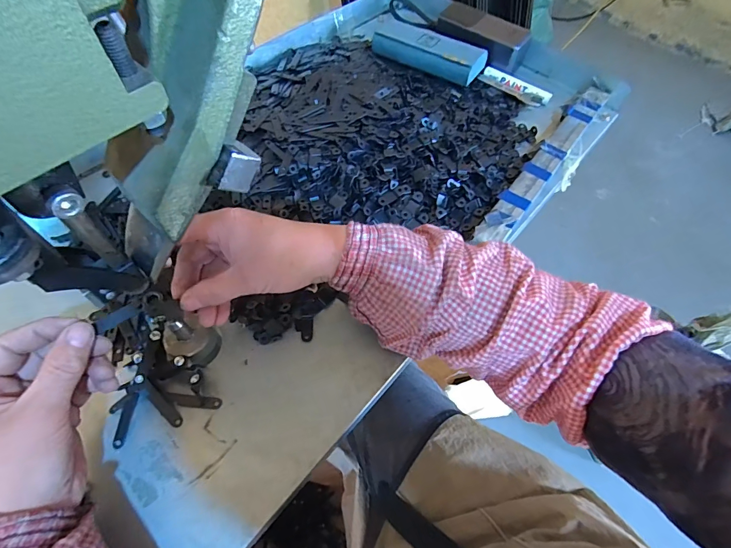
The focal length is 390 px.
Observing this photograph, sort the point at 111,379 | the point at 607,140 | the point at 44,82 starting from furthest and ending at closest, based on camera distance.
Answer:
1. the point at 607,140
2. the point at 111,379
3. the point at 44,82

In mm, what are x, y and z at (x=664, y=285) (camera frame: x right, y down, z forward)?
(1253, 49, 1621)

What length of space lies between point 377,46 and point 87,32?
51.0 cm

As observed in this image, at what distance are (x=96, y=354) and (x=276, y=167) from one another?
251mm

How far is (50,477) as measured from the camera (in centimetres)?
21.6

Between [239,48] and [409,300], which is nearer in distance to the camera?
[239,48]

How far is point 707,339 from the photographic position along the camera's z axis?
0.77 meters

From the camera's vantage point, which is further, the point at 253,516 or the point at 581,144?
the point at 581,144

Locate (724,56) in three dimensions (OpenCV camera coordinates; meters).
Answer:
(1.718, -1.042, 1.850)

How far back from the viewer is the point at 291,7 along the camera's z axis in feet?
4.08

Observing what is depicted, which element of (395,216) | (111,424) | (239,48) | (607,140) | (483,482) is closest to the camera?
(239,48)

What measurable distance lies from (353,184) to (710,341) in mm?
813

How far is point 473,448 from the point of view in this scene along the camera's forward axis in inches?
19.08

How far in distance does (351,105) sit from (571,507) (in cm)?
52.0

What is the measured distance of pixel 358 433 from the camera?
0.53 meters

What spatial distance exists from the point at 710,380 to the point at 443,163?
0.31 metres

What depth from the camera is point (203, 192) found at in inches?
7.64

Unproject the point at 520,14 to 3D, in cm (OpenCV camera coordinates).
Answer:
(59.6, -100.0, 148.6)

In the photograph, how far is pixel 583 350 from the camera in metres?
0.27

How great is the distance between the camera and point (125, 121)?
0.14m

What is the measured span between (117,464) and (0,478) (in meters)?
0.09

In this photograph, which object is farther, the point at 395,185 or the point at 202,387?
the point at 395,185

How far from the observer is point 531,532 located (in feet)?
1.33
